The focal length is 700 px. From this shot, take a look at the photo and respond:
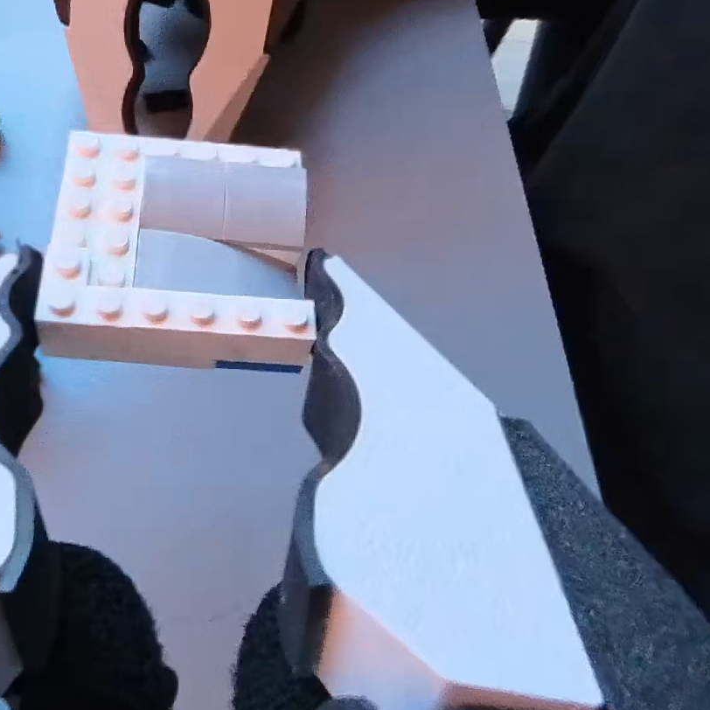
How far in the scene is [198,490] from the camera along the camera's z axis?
210 millimetres

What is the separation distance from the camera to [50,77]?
26.0cm

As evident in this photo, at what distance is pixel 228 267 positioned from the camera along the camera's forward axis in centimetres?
13.1

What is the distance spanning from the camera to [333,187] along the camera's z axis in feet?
0.895

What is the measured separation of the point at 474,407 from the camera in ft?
0.336

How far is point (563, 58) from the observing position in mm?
430

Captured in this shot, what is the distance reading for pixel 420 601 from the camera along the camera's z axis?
7.4cm

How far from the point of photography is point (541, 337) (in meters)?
0.267
